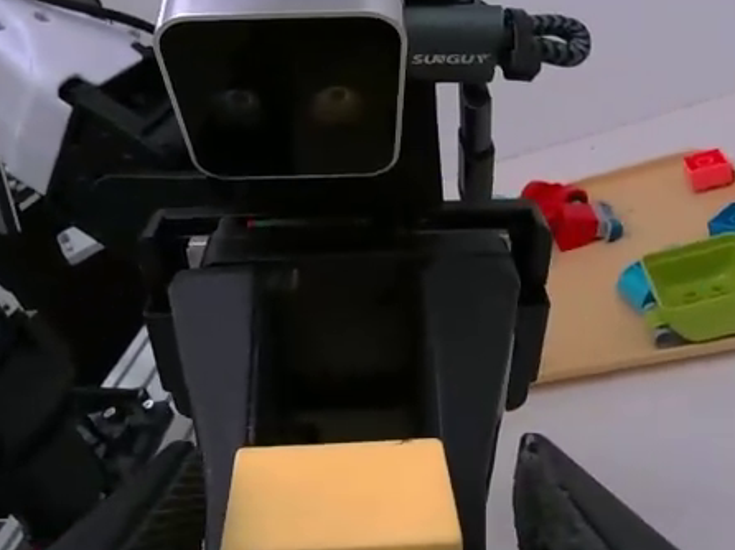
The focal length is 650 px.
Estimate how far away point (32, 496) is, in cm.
41.2
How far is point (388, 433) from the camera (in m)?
0.146
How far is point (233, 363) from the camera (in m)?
0.127
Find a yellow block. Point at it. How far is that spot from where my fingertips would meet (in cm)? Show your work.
Where the fingertips would meet: at (357, 473), depth: about 9.5 cm
Yellow block: at (341, 532), depth: about 8.8 cm
Forward = object depth - fingertip depth = 8.8 - 9.5 = -0.7 cm
Right of the fingertips: about -0.2 cm
Down from the fingertips: about 0.5 cm
Straight-line distance = sqrt(forward^2 + right^2 + down^2) = sqrt((-0.7)^2 + (-0.2)^2 + 0.5^2) = 0.9 cm
